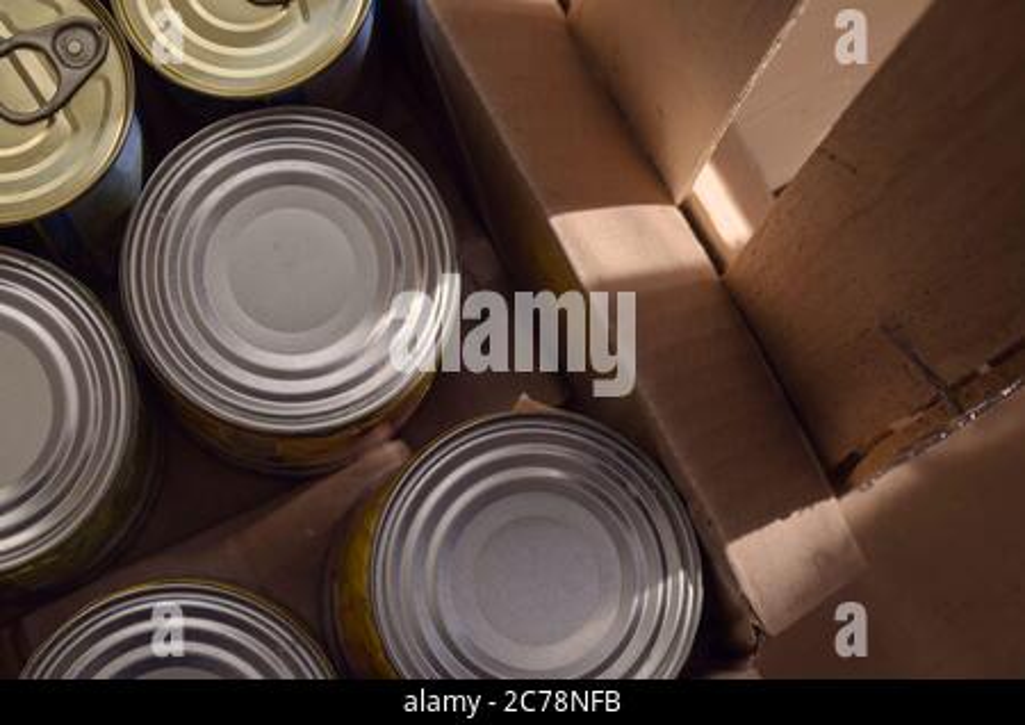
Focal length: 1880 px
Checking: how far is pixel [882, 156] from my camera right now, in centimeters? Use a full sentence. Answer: The distance from the camera to pixel [882, 156] is 38.2 cm.
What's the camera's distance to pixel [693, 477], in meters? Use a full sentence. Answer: Along the camera's viewing axis, pixel [693, 477] is 0.423 m out.
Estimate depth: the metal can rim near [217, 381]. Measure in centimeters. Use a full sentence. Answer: In this image, the depth of the metal can rim near [217, 381] is roughly 42.0 cm.
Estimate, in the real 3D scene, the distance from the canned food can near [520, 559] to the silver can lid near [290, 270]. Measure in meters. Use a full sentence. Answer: The straight-line distance between the canned food can near [520, 559] and the silver can lid near [290, 270] is 0.085 m.
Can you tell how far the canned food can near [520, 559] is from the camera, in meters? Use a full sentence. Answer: The canned food can near [520, 559] is at a depth of 0.425 m.
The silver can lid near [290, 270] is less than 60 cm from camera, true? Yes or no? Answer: Yes
